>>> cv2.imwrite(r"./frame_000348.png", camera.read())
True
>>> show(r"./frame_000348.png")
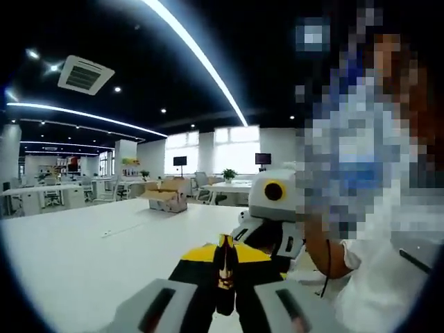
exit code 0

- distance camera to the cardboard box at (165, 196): 0.77 meters
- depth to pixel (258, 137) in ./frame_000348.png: 4.66 meters
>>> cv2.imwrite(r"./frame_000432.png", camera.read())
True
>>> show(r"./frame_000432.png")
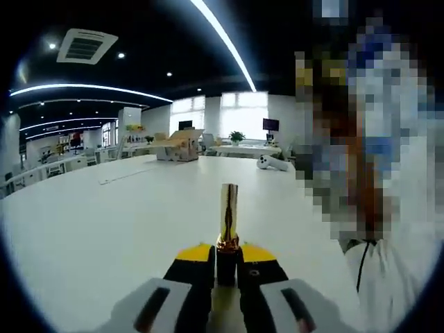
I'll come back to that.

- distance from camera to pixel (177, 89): 4.12 meters
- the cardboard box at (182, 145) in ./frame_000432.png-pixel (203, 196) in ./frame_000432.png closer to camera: Pixel (203, 196) in ./frame_000432.png
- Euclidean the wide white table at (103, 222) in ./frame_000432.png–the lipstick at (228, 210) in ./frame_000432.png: 0.22 meters
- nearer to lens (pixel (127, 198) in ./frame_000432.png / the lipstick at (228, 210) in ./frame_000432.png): The lipstick at (228, 210) in ./frame_000432.png
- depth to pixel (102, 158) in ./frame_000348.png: 5.01 meters
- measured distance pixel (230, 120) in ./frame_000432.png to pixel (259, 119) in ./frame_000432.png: 0.92 meters
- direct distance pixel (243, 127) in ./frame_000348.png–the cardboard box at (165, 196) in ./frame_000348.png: 4.53 meters
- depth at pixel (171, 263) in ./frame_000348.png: 0.32 meters
